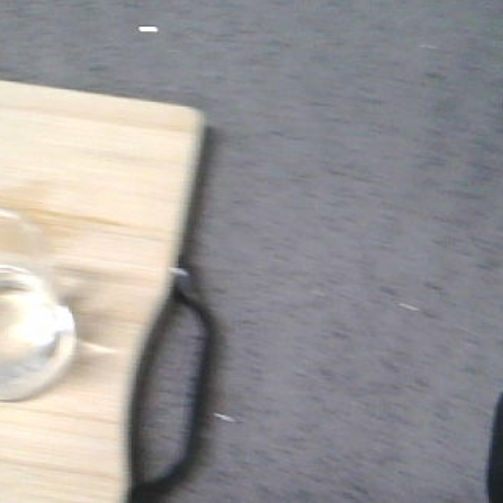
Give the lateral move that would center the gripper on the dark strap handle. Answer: left: 3.5 cm
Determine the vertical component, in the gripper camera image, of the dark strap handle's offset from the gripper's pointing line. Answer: down: 11.2 cm
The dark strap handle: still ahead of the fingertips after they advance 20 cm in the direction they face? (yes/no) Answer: no
